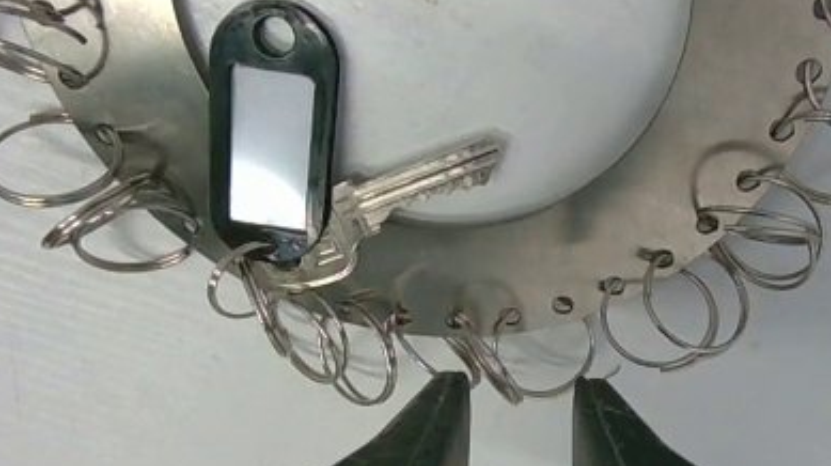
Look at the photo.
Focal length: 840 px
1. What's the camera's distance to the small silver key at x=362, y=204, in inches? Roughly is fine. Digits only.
6
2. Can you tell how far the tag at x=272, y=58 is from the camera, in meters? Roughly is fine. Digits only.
0.14
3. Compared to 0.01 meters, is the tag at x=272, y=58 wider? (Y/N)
Y
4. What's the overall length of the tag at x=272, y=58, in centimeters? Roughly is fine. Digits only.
5
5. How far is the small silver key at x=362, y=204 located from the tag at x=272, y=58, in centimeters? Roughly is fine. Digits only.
3
